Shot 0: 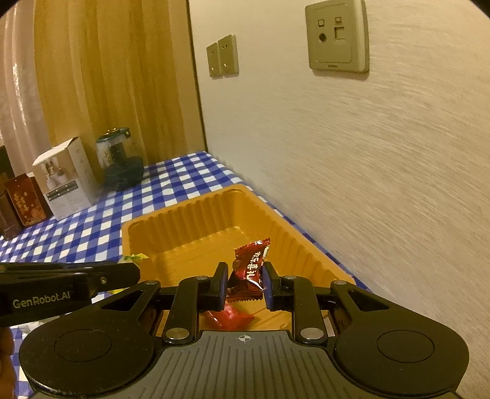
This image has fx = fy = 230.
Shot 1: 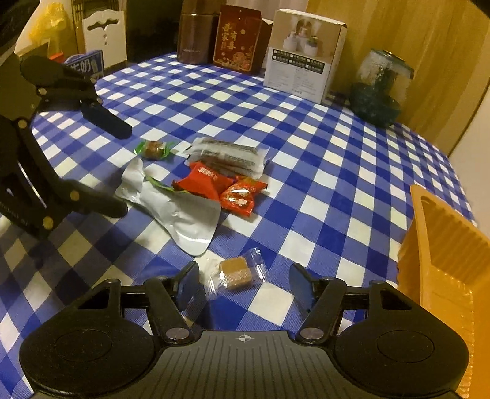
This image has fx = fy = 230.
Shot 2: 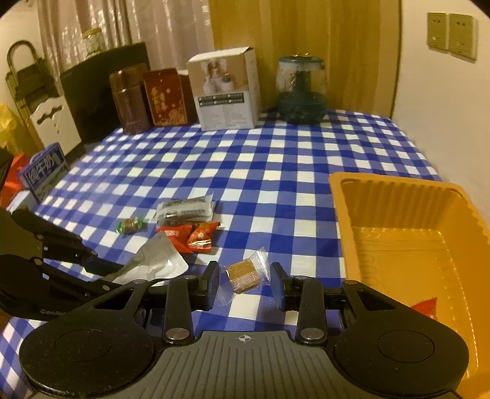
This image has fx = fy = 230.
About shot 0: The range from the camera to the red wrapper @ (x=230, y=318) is 226 millimeters.
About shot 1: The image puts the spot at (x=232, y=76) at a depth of 452 millimeters.
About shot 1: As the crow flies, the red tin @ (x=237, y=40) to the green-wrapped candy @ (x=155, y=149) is 375 millimeters.
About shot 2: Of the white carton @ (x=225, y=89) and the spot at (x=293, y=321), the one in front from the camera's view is the spot at (x=293, y=321).
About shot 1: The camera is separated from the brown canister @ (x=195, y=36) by 428 millimeters.
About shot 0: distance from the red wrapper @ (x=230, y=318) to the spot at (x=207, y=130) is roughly 617 millimeters
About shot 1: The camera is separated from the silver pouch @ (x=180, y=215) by 181 millimeters.
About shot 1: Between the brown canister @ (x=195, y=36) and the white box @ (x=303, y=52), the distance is 269 millimeters.
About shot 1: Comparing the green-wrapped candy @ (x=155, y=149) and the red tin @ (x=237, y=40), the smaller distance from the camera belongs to the green-wrapped candy.
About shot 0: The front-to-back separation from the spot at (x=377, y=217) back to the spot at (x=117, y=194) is 345 millimeters.
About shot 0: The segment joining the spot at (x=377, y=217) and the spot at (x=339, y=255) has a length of 98 millimeters.
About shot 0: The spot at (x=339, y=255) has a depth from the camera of 301 millimeters.
